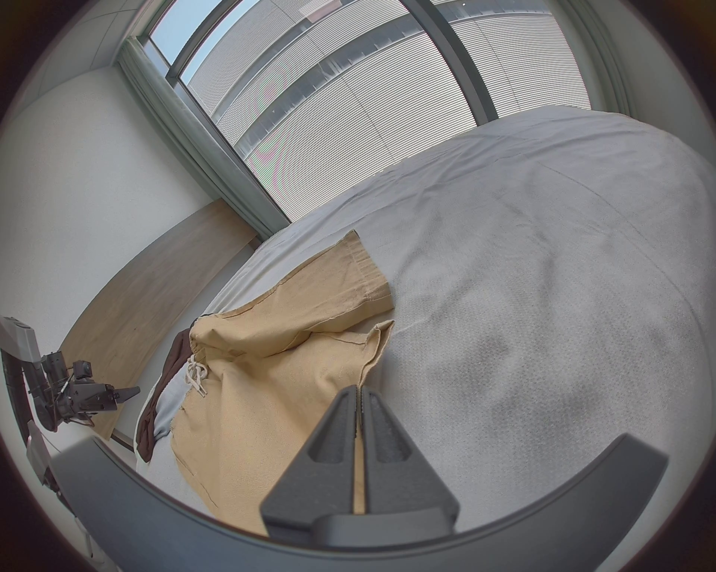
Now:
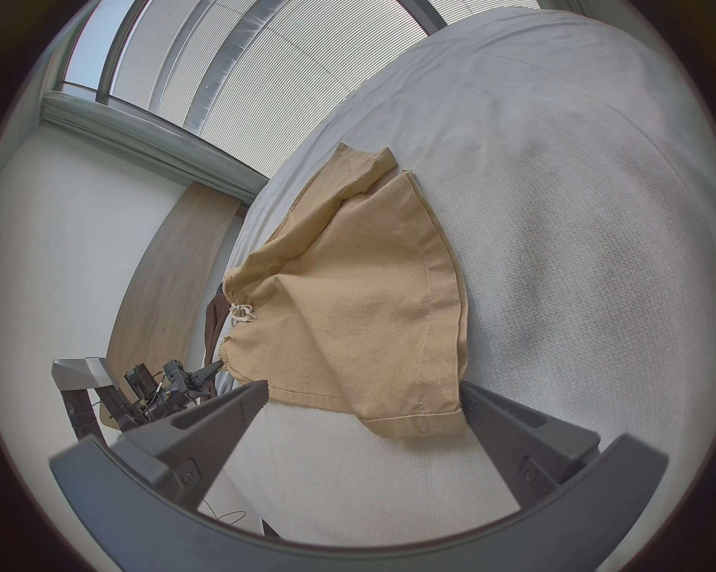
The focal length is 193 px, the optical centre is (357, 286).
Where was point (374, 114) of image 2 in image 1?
[398, 207]
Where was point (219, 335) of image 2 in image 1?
[175, 375]
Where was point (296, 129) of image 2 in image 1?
[329, 186]
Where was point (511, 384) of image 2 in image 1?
out of view
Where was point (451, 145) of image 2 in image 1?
[470, 319]
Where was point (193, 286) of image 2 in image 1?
[179, 299]
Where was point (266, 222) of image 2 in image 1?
[261, 275]
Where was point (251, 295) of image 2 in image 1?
[208, 362]
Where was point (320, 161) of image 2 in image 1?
[329, 239]
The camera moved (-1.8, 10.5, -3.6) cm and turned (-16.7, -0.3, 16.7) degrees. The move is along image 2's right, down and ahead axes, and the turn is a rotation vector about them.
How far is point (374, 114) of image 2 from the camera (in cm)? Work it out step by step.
Match in image 1: (398, 207)
Lens distortion: too large to triangulate
Estimated depth ≈ 32.5 cm
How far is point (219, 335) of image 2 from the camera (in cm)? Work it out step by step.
Match in image 1: (175, 375)
Lens distortion: too large to triangulate
Estimated depth ≈ 44.0 cm
